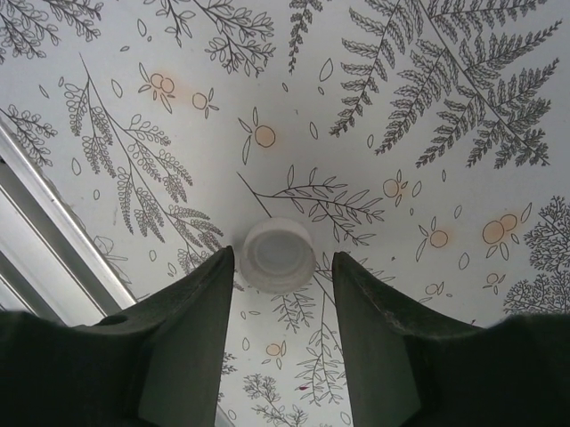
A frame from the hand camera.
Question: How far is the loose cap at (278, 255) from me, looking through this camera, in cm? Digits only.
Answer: 15.6

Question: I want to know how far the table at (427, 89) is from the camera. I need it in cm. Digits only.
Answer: 13.2

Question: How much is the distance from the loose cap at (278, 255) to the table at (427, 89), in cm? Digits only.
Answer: 9.1

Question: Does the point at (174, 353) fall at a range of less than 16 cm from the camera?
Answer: Yes.

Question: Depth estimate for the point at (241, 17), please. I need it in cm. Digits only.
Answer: 12.2

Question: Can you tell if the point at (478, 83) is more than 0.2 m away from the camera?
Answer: No.

